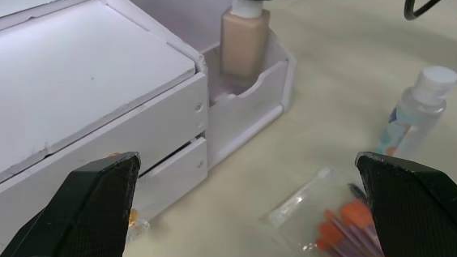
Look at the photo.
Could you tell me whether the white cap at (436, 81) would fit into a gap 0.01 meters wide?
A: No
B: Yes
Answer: A: No
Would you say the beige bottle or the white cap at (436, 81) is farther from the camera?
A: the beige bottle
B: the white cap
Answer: A: the beige bottle
